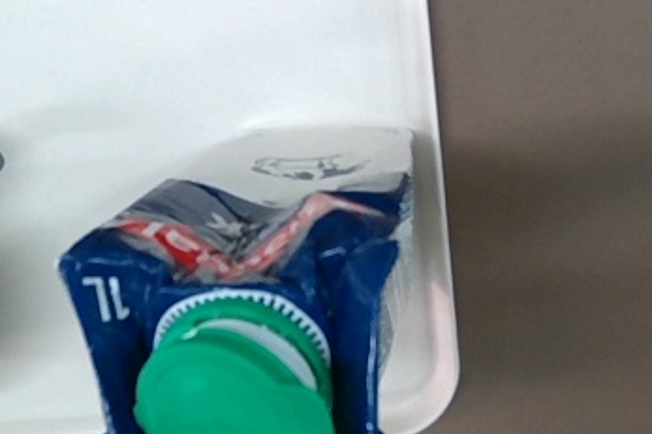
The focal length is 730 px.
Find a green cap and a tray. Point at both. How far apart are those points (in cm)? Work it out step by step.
Green cap: at (233, 421), depth ≈ 10.0 cm
Tray: at (70, 79), depth ≈ 31.2 cm
Gap across the image ≈ 11.6 cm
Depth gap = 31.2 − 10.0 = 21.2 cm
Distance = √(gap across the image² + depth gap²) = √(11.6² + 21.2²) = 24.2 cm
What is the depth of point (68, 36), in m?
0.309
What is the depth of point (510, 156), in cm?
30.7
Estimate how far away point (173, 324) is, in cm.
10.3
